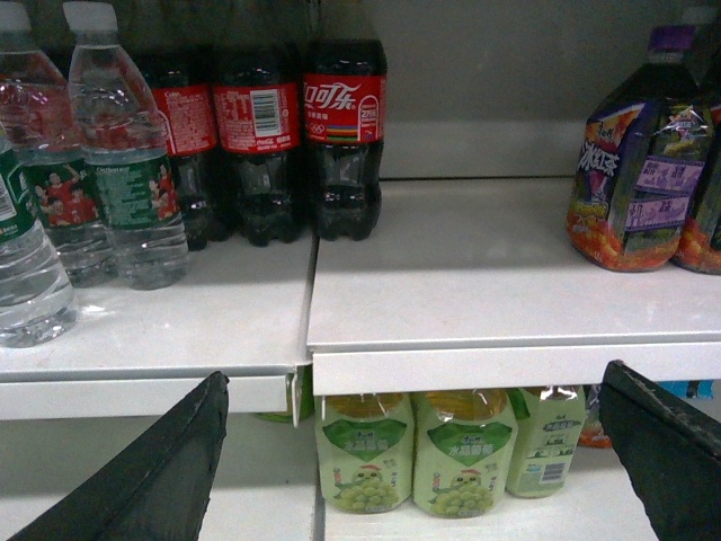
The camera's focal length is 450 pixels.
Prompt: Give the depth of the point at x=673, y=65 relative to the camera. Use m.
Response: about 0.360 meters

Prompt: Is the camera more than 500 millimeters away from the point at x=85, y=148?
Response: no

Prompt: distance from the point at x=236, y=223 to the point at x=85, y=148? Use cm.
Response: about 16.8 centimeters

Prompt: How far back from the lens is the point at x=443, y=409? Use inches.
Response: about 15.8 inches

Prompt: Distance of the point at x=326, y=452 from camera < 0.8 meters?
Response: yes

